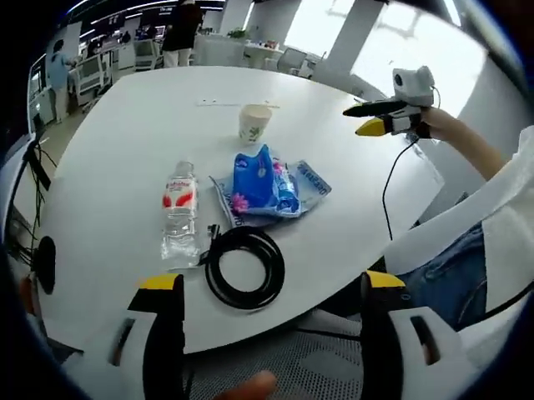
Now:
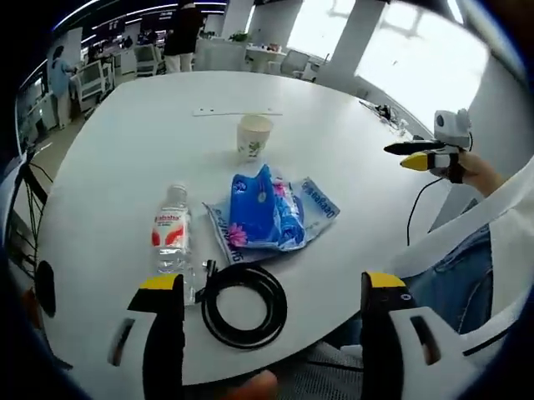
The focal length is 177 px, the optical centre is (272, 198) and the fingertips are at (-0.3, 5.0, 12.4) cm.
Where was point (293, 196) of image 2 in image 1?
[289, 174]
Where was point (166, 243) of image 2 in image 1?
[176, 205]
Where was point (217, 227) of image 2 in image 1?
[221, 196]
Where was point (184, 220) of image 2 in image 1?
[194, 187]
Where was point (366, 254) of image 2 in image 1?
[358, 229]
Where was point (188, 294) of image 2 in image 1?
[193, 257]
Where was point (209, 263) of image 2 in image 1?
[213, 227]
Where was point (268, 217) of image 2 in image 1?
[267, 188]
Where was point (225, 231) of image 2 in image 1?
[229, 200]
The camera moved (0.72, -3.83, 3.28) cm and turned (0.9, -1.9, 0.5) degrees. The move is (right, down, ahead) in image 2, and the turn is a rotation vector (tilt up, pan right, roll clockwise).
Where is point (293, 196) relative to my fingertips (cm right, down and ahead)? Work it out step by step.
In image 1: (289, 174)
Lens distortion: small
With the camera's turn undone = (289, 174) rotated by (-0.9, 1.9, -0.5) degrees = (295, 177)
Disparity in y = 177 − 196 = -19 px
Pixels from centre = 177 − 198 = -21 px
Depth = (focal length × move down − pixels from centre × move ahead) ÷ disparity = (177 × (-3.83) − (-21) × 3.28) ÷ (-19) = (-677.91 − (-68.88)) ÷ (-19) = -609.03 ÷ (-19) = 32.1 cm
Right of the camera = (x − centre x) × depth ÷ focal length = (293 − 272) × 32.1 ÷ 177 = 3.8 cm
Down from the camera = (y − centre y) × depth ÷ focal length = (196 − 198) × 32.1 ÷ 177 = -0.4 cm
Offset = (right, down, depth) − fingertips = (3.8, -0.4, 32.1) − (-0.3, 5.0, 12.4) = (4.1, -5.4, 19.7) cm
Would closing now pinch that exact spot? no
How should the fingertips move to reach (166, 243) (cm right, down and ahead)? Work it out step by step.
In image 1: (176, 205)
Lens distortion: too large to triangulate
Estimated depth ≈ 16.7 cm
Right of the camera ≈ -11.9 cm
Down from the camera ≈ 5.1 cm
Offset = (right, down, depth) − fingertips = (-11.9, 5.1, 16.7) − (-0.3, 5.0, 12.4) = (-11.6, 0.1, 4.3) cm
Would closing now pinch that exact spot? no
